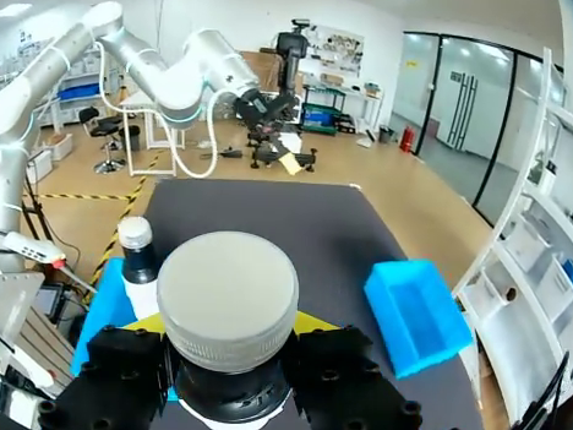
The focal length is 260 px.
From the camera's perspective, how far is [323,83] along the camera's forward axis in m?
4.121

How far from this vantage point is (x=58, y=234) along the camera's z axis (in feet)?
4.405

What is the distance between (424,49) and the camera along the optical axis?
352.3 cm

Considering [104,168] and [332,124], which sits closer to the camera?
[104,168]

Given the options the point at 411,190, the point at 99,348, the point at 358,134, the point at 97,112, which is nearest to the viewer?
the point at 99,348

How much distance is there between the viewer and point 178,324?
0.202 ft

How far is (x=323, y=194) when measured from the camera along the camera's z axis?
2.727 feet

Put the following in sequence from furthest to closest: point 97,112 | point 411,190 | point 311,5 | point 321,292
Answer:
point 311,5 > point 411,190 > point 97,112 > point 321,292

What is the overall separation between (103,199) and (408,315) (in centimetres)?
223.5

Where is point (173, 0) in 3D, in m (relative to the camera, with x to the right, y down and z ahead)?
(-1.607, -3.486, 2.784)

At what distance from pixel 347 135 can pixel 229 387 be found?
14.959 feet

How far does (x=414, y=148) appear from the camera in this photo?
4337 millimetres

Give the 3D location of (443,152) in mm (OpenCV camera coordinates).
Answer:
(2701, -1026, 3707)

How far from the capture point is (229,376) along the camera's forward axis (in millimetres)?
74

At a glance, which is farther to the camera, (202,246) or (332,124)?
(332,124)

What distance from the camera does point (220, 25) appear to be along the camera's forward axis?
3.255m

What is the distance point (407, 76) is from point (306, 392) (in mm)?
5460

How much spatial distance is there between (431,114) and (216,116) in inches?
148.29

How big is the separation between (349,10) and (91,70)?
4509 millimetres

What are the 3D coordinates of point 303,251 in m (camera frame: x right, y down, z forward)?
(0.039, 0.084, 0.596)

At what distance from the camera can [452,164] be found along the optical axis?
355.0cm

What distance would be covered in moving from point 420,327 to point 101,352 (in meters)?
0.559
